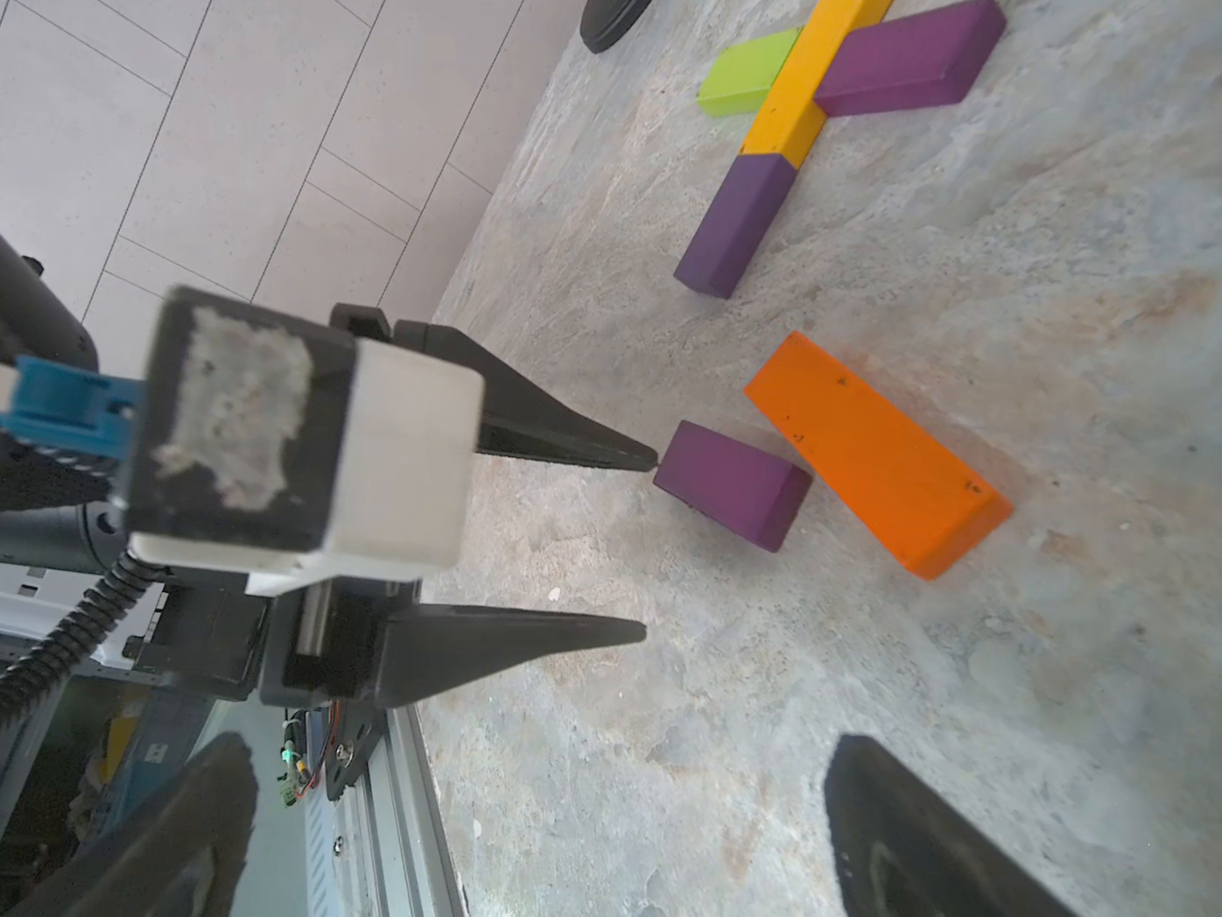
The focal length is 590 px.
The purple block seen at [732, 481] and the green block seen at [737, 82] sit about 21.1cm from each other.
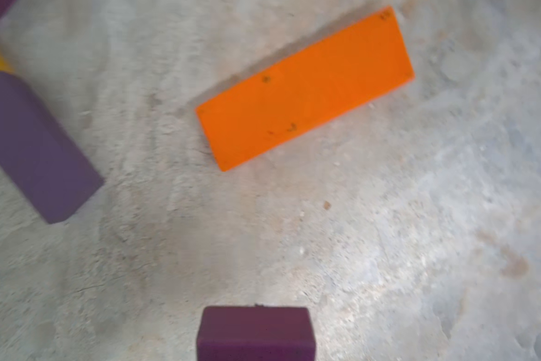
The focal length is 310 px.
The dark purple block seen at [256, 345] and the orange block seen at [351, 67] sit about 10.5cm from each other.
